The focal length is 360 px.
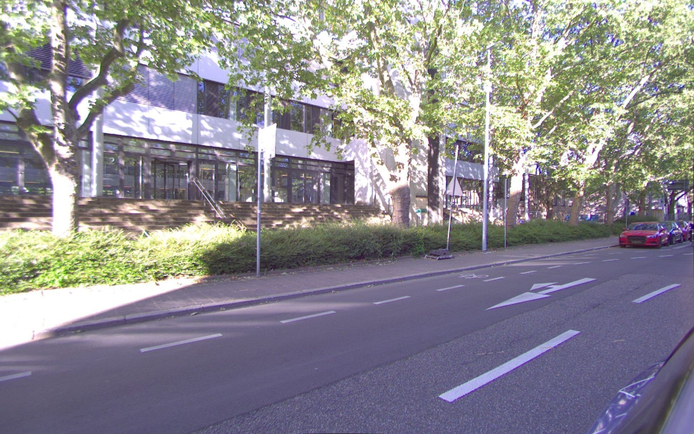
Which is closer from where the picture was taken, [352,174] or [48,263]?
[48,263]

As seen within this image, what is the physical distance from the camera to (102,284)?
6.94 m

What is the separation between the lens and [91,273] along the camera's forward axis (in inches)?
270

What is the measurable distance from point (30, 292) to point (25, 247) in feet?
3.39

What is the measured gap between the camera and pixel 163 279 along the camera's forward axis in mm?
7668

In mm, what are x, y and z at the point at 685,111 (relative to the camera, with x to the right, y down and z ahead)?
(31227, -8890, 32701)

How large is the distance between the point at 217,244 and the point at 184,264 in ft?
3.23

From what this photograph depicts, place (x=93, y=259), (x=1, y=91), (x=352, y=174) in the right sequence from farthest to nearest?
1. (x=352, y=174)
2. (x=93, y=259)
3. (x=1, y=91)

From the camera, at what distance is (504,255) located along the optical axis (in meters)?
14.1

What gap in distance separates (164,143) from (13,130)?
25.1ft

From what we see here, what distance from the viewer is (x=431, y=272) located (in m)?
10.1

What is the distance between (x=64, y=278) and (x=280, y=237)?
509cm

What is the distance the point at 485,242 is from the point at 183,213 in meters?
12.8

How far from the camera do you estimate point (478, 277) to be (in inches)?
371

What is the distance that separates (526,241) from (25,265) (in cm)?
1908

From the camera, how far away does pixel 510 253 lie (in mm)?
14664

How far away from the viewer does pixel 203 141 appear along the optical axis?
20.7 meters

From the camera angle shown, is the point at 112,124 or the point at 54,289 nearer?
the point at 54,289

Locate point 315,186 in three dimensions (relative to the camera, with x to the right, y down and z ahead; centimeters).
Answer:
(-224, -212, 2987)

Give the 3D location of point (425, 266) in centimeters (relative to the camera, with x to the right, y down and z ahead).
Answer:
(252, 157, 1088)

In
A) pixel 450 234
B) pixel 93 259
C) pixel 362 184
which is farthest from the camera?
pixel 362 184

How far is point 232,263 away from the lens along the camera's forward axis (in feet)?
28.3

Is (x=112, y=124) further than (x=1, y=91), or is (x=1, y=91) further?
(x=112, y=124)
